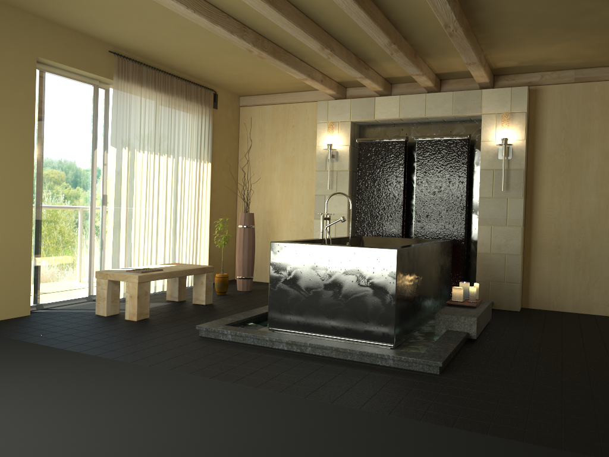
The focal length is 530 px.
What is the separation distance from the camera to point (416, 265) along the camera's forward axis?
4.35 metres

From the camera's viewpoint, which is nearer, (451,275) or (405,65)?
(405,65)

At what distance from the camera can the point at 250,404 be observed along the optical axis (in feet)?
8.86

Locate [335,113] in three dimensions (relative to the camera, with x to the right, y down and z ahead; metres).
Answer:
(0.39, -1.34, 6.64)

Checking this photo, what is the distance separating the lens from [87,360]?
3382 millimetres

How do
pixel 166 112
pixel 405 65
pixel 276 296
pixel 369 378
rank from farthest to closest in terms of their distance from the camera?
1. pixel 166 112
2. pixel 405 65
3. pixel 276 296
4. pixel 369 378

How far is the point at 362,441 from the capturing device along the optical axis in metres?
2.30

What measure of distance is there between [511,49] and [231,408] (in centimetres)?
436

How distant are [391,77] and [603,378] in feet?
13.6

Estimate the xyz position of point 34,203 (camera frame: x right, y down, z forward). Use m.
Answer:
(-2.52, -0.16, 4.92)

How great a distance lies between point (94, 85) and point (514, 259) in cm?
482

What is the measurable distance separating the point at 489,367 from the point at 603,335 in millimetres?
1770

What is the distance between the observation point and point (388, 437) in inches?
92.9

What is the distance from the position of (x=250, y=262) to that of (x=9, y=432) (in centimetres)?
433

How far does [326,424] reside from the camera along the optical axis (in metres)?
2.48

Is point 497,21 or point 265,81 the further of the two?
point 265,81

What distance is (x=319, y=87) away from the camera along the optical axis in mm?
6362

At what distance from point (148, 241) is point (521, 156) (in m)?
4.23

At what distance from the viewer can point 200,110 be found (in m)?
6.75

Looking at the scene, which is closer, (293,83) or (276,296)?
(276,296)

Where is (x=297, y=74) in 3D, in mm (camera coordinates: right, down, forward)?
(-82, -1601, 5794)

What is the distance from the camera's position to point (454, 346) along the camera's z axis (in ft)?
12.2

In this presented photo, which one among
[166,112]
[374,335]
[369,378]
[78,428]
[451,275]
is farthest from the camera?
[166,112]
